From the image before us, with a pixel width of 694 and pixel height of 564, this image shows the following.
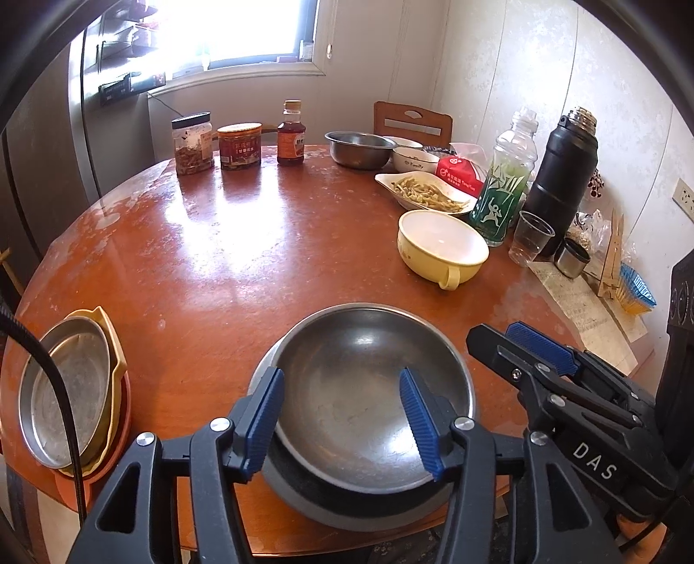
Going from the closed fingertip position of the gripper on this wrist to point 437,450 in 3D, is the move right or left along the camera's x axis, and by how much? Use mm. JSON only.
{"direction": "right", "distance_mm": 28}

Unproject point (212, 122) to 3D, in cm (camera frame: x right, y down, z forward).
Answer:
(-67.9, -92.4, 101.1)

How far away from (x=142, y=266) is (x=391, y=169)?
54.7cm

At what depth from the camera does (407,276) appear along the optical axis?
0.301 m

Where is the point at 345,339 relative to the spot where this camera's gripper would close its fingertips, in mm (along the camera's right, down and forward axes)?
(1, -11, 48)

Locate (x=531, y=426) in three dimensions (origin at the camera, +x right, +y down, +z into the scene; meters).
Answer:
(0.071, 0.047, 0.074)

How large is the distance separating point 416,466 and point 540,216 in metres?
0.455

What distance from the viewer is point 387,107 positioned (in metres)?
0.992

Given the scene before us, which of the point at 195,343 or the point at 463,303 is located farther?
the point at 463,303

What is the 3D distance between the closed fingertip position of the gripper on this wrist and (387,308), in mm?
64

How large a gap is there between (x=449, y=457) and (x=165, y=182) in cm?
65.9

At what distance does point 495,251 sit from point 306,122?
1.241 m

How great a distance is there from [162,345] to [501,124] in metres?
1.242

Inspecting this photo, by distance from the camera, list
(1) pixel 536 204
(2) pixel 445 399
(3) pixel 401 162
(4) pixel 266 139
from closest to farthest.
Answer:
(2) pixel 445 399 < (1) pixel 536 204 < (3) pixel 401 162 < (4) pixel 266 139

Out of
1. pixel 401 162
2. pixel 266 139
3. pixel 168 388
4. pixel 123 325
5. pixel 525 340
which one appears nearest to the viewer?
pixel 525 340

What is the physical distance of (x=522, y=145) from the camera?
0.255 m

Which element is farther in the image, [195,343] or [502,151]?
[502,151]

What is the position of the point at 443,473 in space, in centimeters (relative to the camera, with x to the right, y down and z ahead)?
(2.9, 5.0, 6.2)

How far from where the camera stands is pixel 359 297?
0.885ft

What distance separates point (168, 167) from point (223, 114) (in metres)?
0.777

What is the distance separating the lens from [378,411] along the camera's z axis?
154mm

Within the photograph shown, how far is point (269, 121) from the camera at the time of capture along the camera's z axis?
3.613ft

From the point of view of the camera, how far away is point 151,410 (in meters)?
0.159

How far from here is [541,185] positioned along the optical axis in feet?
1.100

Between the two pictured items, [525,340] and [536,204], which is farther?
[536,204]

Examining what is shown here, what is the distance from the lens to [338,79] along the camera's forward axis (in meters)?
0.999

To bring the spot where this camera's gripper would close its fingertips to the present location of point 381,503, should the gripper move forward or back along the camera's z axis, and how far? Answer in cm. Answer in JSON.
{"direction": "back", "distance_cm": 2.1}
